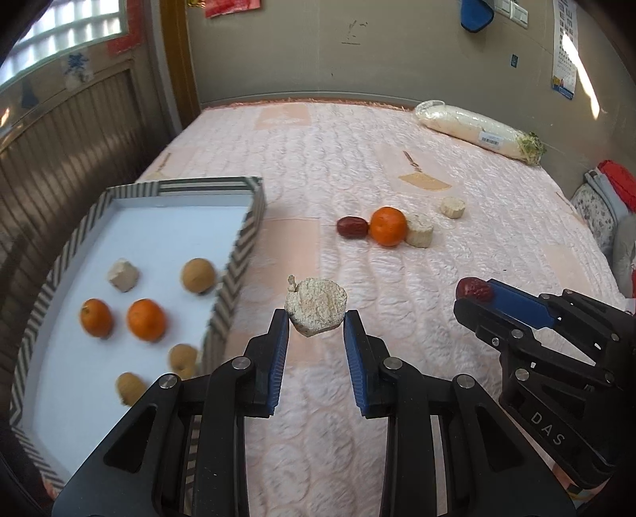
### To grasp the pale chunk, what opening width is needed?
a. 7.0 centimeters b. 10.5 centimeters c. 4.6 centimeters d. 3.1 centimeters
d

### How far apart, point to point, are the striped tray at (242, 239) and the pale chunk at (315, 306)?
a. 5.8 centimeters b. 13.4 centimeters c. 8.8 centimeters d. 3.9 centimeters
c

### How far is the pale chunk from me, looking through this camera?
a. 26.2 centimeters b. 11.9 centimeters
b

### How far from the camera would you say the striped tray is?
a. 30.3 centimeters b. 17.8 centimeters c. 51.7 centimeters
b

